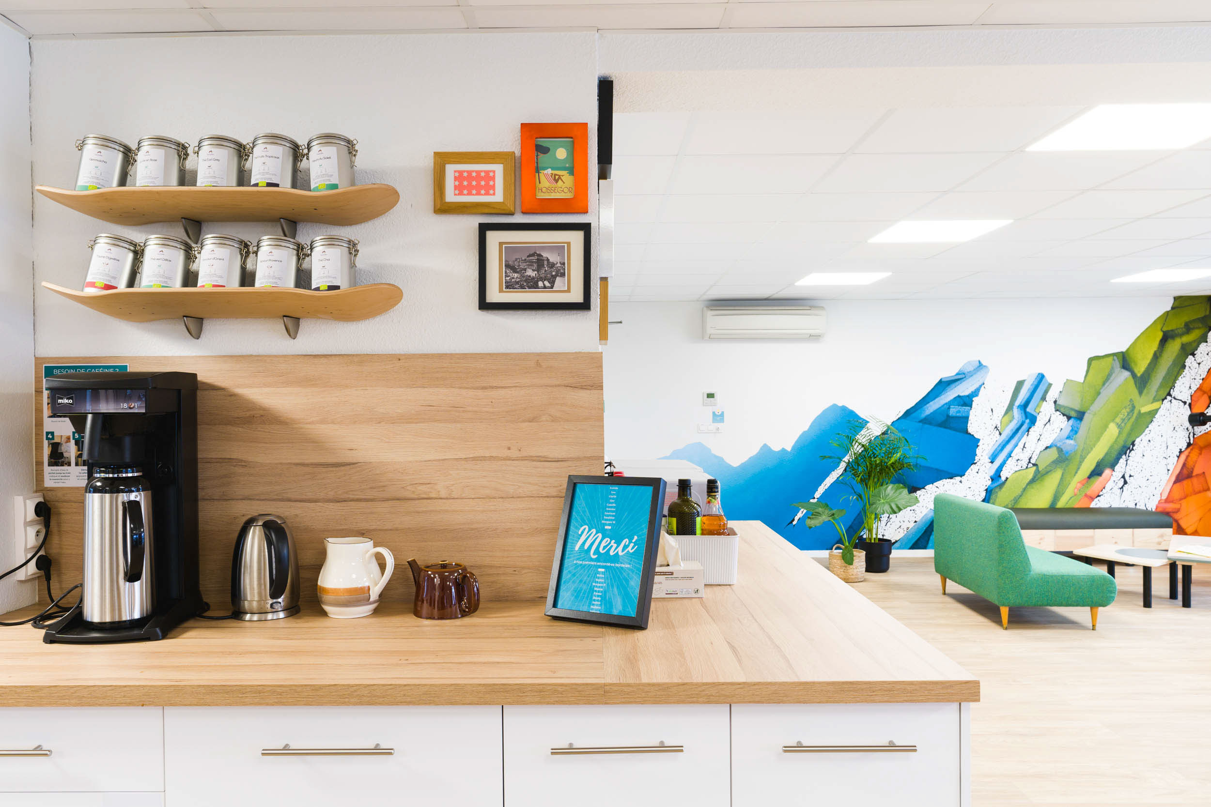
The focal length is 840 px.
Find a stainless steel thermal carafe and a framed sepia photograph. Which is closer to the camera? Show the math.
Stainless steel thermal carafe: pixel (117, 548), depth ≈ 162.2 cm
Framed sepia photograph: pixel (535, 266), depth ≈ 186.0 cm
Depths: 162.2 < 186.0
Closer: stainless steel thermal carafe
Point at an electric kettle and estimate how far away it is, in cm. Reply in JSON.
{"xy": [264, 570], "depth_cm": 174.8}
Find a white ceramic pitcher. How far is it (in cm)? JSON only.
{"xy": [352, 577], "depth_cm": 174.2}
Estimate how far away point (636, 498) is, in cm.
175.8
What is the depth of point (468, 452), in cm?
187.2
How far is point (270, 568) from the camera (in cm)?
174.8
